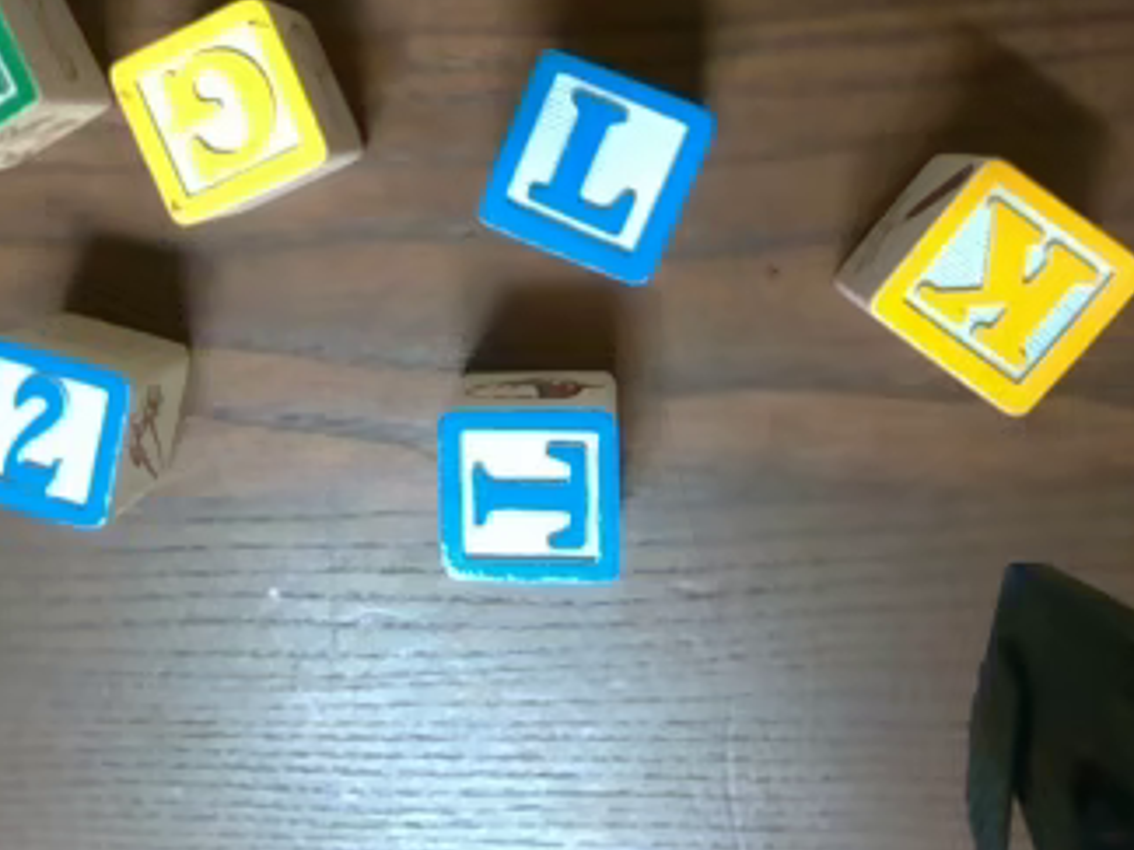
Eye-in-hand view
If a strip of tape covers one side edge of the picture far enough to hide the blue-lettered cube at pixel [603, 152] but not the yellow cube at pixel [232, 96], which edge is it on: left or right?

Right.

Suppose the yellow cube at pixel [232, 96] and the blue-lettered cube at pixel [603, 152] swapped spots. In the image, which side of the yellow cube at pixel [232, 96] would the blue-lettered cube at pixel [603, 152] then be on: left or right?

Left.

